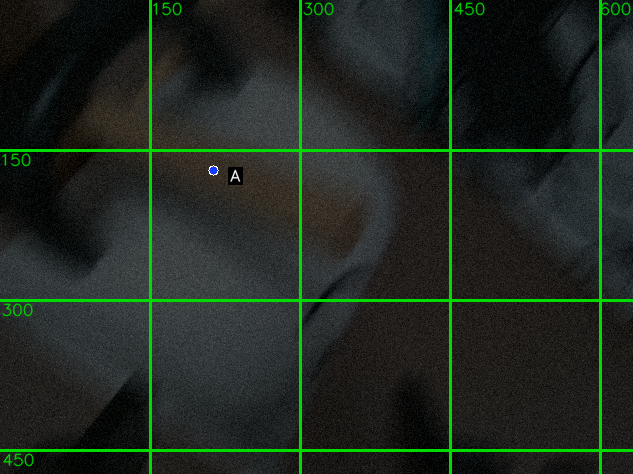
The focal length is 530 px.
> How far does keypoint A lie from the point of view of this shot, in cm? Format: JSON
{"value_cm": 8.0}
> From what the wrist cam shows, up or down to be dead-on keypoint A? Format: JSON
{"value": "up"}
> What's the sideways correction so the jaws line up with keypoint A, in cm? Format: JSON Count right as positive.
{"right_cm": -0.3}
